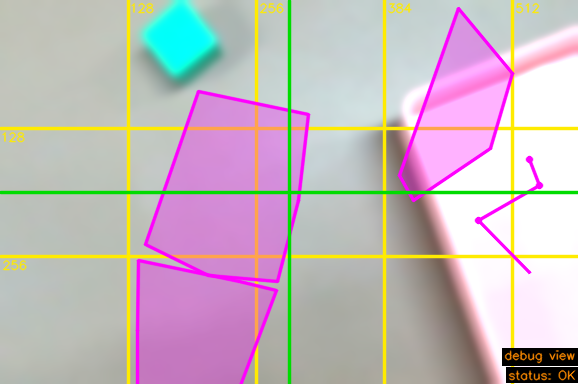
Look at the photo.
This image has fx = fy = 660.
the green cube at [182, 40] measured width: 49 millimetres
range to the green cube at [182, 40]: 564 millimetres
